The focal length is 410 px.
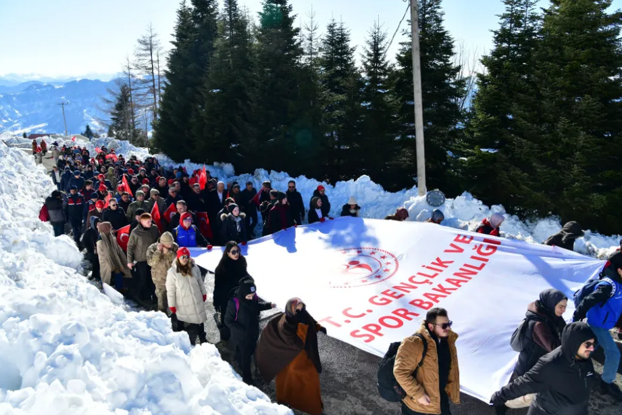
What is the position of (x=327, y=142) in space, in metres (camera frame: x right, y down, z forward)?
(0.71, -2.81, 17.69)

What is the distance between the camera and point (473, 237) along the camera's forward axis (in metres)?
7.29

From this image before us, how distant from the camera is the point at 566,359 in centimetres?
351

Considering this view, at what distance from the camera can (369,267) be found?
7324 millimetres

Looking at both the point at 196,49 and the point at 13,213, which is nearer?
the point at 13,213

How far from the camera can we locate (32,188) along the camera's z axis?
60.5ft

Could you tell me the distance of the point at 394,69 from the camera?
55.5 feet

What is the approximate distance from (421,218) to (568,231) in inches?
201

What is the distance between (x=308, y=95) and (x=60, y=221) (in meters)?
10.2

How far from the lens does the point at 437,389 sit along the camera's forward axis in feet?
12.9

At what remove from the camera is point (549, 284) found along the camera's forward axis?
6.02 m

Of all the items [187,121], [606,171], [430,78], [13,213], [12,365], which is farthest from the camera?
[187,121]

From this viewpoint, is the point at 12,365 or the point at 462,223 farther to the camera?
the point at 462,223

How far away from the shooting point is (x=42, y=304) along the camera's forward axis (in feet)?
15.5

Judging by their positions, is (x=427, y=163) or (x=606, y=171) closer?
(x=606, y=171)

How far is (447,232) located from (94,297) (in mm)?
6026

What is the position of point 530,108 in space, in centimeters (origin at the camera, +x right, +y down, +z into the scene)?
(646, -291, 1190)

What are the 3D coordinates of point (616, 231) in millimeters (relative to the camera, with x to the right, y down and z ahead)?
(7647, 599, 10080)

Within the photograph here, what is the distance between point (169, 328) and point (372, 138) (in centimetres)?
1311

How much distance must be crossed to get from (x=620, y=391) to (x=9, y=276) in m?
8.54

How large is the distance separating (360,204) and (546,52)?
23.9 ft

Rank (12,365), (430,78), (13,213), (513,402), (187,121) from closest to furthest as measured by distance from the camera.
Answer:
(12,365), (513,402), (13,213), (430,78), (187,121)

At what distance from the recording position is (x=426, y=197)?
12.3 meters
